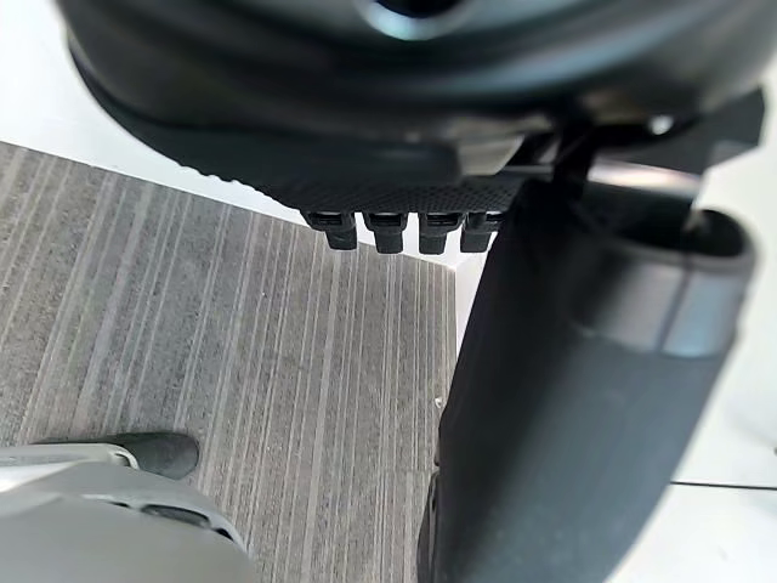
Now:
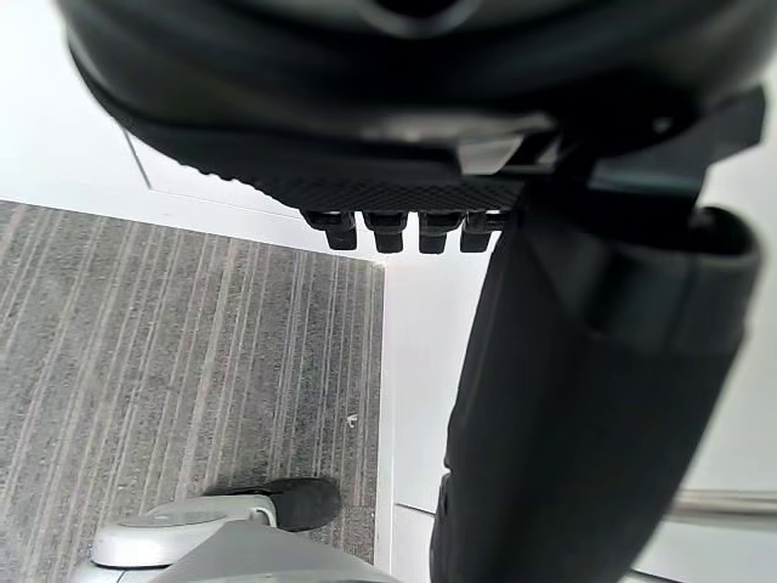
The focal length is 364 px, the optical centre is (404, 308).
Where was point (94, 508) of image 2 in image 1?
[247, 471]
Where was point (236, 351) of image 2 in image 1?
[348, 338]
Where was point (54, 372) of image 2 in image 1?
[201, 349]
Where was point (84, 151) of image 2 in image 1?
hidden
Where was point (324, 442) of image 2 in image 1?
[419, 418]
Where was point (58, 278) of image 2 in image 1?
[195, 261]
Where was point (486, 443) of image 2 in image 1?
on the gripper
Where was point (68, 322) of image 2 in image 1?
[209, 303]
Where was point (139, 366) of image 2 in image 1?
[273, 347]
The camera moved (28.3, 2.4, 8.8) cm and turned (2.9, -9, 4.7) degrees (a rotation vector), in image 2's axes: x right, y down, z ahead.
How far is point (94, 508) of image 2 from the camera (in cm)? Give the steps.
In image 1: (247, 471)
Lens distortion: small
With the camera's turn undone = (247, 471) rotated by (-2.9, 9, -4.7) degrees = (322, 495)
Shift in x = 322 - 94 = 228 px
Pixels from centre = 322 - 404 = -82 px
Depth = (focal length * move right - pixels from centre * move ahead) / shift = (364 * 28.3 - (-82) * 8.8) / 228 = (10301.2 - (-721.6)) / 228 = 11022.8 / 228 = 48.3 cm
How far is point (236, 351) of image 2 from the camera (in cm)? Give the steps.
In image 1: (348, 338)
Lens distortion: small
With the camera's turn undone = (348, 338) rotated by (-2.9, 9, -4.7) degrees = (409, 358)
Shift in x = 409 - 236 = 173 px
Pixels from centre = 409 - 404 = 5 px
Depth = (focal length * move right - pixels from centre * move ahead) / shift = (364 * 28.3 - 5 * 8.8) / 173 = (10301.2 - 44) / 173 = 10257.2 / 173 = 59.3 cm
